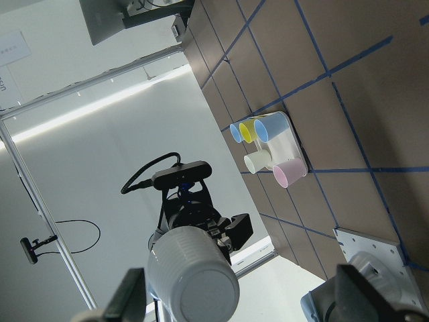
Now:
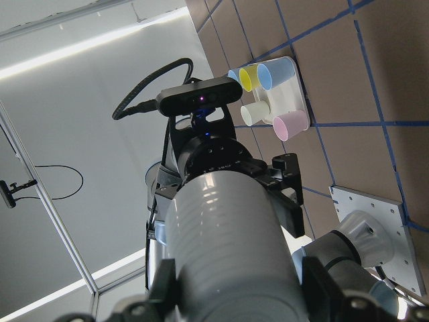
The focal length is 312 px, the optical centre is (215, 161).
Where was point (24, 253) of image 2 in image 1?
[44, 308]
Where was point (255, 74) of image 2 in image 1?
[252, 127]
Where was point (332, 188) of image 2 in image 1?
[336, 230]
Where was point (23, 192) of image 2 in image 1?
[45, 248]
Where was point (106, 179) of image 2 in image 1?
[122, 229]
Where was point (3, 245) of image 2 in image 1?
[24, 301]
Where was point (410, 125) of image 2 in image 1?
[393, 171]
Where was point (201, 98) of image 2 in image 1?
moved
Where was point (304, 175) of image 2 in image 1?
[310, 218]
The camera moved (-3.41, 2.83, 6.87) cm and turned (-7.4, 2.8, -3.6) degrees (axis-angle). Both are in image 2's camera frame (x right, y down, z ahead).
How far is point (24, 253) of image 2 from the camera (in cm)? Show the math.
Match in image 1: (44, 308)
Lens distortion: small
Corrected for the turn = (44, 308) rotated by (7.4, -2.8, 3.6) degrees = (25, 254)
Parallax in x = 25 - 24 = 1 px, too small to triangulate
Depth by eye ≈ 220.5 cm
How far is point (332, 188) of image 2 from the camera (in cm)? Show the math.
Match in image 1: (336, 230)
Lens distortion: small
Corrected for the turn = (336, 230) rotated by (7.4, -2.8, 3.6) degrees = (313, 195)
Parallax in x = 313 - 332 = -19 px
Pixels from centre = 313 - 215 = 98 px
Depth = (focal length * move right - pixels from centre * move ahead) / parallax = (312 * (-3.41) - 98 * 6.87) / (-19) = (-1063.92 - 673.26) / (-19) = -1737.18 / (-19) = 91.4 cm
